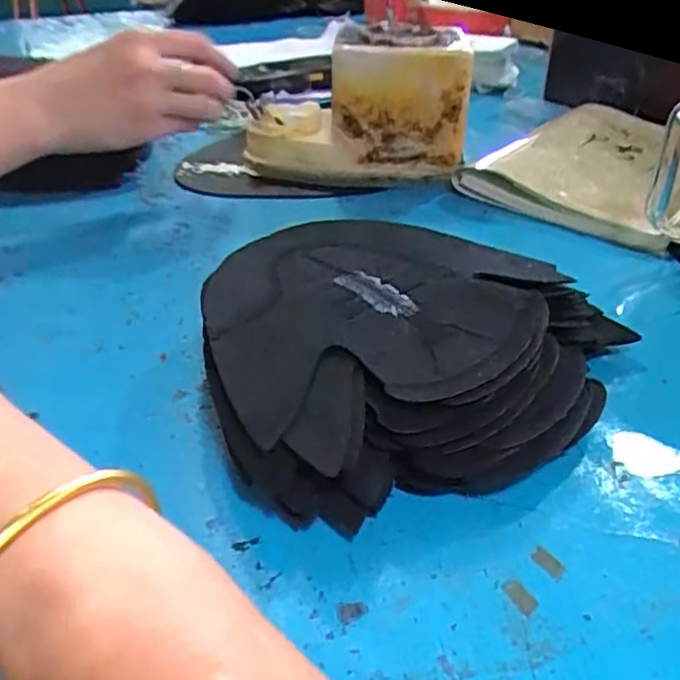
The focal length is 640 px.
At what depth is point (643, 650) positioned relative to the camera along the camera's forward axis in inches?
8.99

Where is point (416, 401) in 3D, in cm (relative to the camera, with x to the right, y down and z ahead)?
(3.2, 2.6, 26.6)

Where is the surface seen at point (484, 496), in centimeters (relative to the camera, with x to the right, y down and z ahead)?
(6.5, 7.0, 28.5)

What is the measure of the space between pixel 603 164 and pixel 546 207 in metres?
0.13

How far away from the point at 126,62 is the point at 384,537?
371 millimetres

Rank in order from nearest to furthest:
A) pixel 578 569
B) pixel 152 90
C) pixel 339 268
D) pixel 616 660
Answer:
pixel 616 660, pixel 578 569, pixel 339 268, pixel 152 90

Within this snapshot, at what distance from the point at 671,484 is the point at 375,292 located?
16.5 cm

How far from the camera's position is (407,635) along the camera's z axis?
234mm

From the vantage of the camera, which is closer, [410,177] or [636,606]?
[636,606]

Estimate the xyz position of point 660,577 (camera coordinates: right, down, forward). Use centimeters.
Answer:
(12.7, 9.4, 25.2)

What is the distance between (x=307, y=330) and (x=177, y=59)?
30.0 cm

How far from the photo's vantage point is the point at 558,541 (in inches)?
10.52

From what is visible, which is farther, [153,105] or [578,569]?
[153,105]

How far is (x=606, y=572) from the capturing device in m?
0.26

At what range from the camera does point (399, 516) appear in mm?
275

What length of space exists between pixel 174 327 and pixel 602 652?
28.0 centimetres

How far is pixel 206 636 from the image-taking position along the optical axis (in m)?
0.11

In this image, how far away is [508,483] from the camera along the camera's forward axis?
0.29 meters

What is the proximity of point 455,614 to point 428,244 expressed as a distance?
7.87 inches

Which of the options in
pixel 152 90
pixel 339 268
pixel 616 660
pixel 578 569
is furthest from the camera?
pixel 152 90

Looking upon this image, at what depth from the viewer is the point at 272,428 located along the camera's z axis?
26.0 cm

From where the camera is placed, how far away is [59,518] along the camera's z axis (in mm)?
120

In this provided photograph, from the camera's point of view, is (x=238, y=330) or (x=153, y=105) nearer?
(x=238, y=330)
